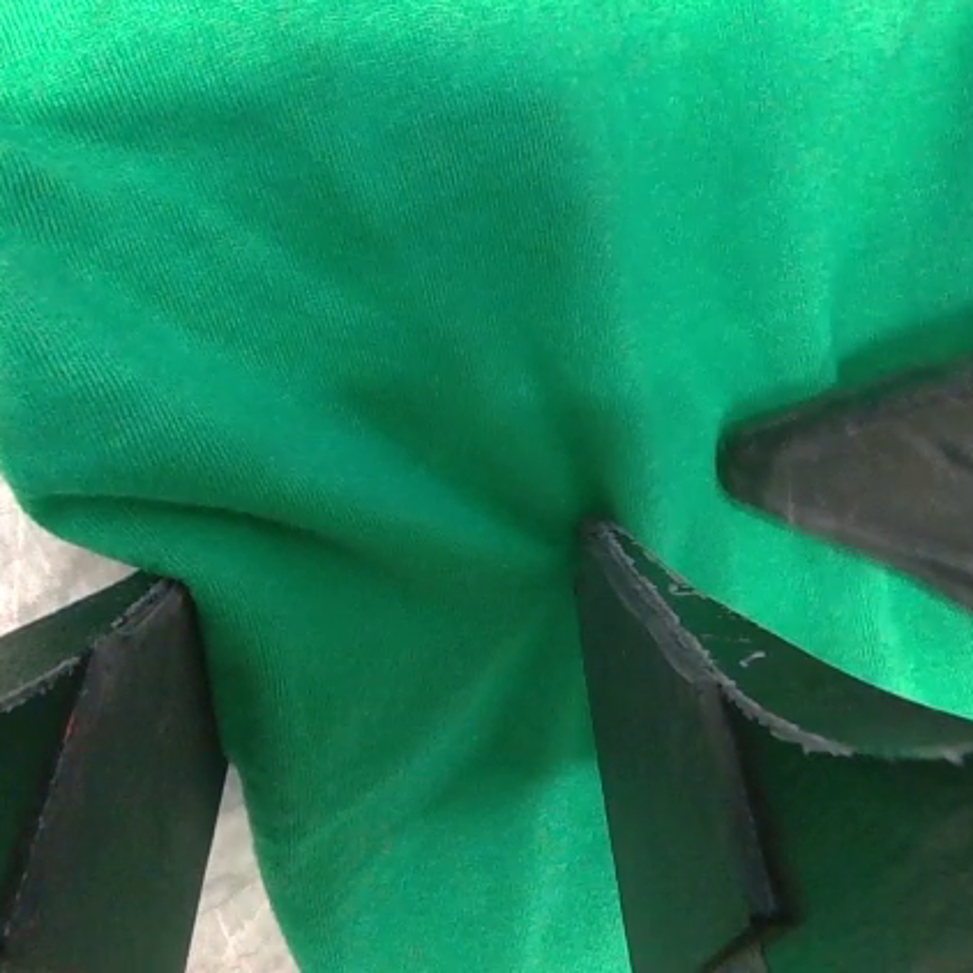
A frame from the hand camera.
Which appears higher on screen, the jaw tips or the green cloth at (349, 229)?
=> the green cloth at (349, 229)
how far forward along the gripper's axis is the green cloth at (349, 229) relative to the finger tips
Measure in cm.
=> 2.0
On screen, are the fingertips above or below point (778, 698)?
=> above
